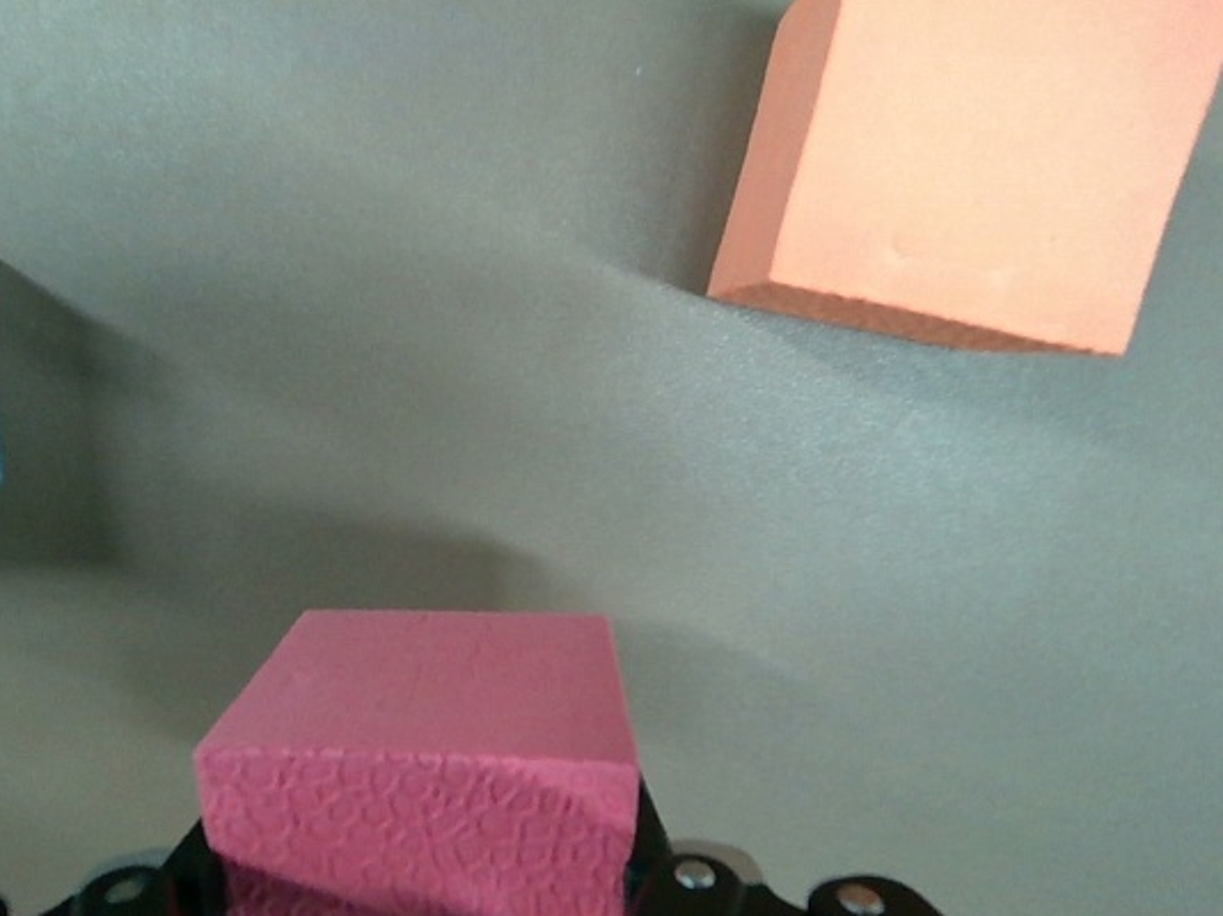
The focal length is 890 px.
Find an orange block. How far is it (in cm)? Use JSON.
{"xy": [988, 92], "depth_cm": 13.7}
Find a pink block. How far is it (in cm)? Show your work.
Position in the image: (417, 770)
Edge pixels: (204, 805), (634, 811)
Span in pixels = √((634 - 204)² + (811 - 805)²) = 430 px
Physical span ≈ 5.8 cm
Distance = focal length × physical span / span in pixels = 890 × 5.8 / 430 = 12.0 cm
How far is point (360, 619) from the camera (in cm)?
16.6
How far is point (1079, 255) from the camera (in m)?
0.140
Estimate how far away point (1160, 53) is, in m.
0.134
